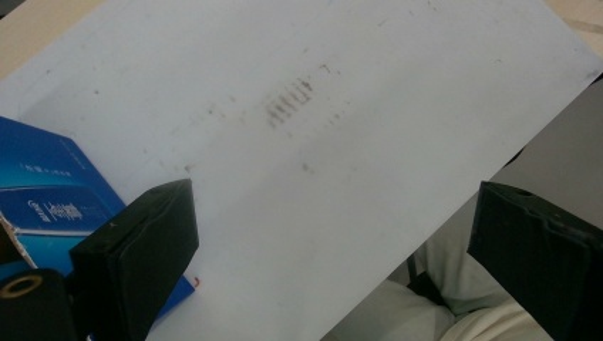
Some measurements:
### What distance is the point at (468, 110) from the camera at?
38.6 centimetres

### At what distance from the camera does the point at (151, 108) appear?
38.8 centimetres

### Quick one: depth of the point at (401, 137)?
38.3 centimetres

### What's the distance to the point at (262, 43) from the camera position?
39.7 centimetres

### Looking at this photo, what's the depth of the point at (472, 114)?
38.5 centimetres

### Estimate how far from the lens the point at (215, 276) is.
36.3 centimetres

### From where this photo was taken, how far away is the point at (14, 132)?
28.9 centimetres

